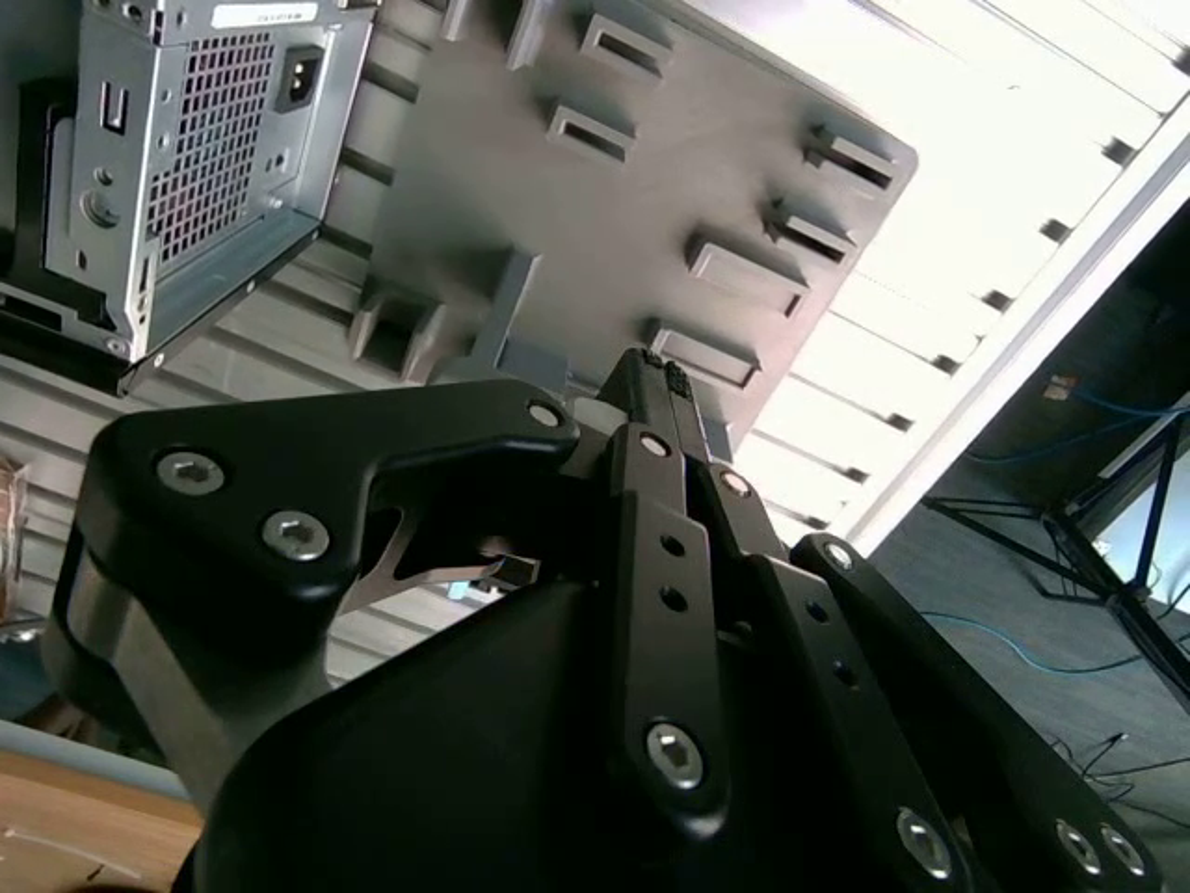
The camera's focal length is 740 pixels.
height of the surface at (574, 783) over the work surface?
Its height is 12.6 in.

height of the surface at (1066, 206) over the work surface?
Its height is 0.0 in.

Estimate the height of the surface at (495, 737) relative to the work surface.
It's 12.5 in up.

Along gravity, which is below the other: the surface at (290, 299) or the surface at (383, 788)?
The surface at (290, 299) is lower.

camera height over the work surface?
The camera is at 14.1 in.

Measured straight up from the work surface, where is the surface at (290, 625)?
It's 12.2 in up.

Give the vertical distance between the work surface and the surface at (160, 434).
It's 11.6 in up.

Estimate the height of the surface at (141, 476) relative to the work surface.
It's 11.8 in up.

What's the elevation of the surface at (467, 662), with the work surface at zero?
Its height is 12.1 in.

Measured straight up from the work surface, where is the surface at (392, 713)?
Its height is 12.5 in.

